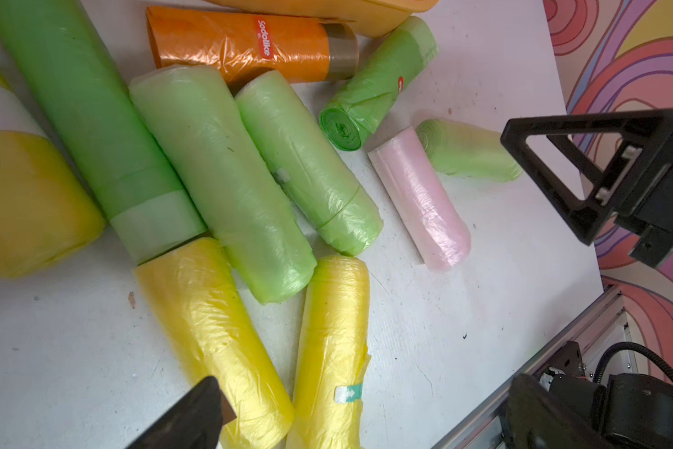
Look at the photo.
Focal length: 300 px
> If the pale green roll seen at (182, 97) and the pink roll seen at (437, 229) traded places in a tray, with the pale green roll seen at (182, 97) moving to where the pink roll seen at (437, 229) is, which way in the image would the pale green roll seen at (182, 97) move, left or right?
right
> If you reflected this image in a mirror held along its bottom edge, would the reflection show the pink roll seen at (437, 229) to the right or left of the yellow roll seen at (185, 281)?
right
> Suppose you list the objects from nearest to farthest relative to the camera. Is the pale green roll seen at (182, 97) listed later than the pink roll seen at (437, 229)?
no
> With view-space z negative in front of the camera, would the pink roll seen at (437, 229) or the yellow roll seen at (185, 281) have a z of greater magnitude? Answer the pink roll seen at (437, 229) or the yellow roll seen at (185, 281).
the pink roll
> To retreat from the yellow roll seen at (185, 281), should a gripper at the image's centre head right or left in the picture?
right
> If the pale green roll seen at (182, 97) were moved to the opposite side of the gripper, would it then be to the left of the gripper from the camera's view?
no
